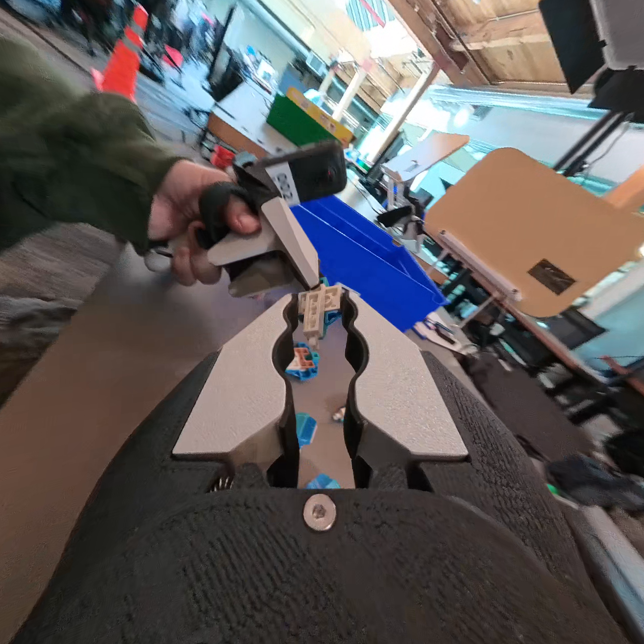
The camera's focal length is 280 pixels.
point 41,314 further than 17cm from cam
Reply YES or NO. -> YES
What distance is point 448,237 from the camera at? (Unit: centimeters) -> 59.7
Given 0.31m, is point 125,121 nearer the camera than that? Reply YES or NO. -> YES
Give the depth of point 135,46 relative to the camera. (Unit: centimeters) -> 219.5
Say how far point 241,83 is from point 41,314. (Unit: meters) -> 2.057
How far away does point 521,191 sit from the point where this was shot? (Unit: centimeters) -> 57.1
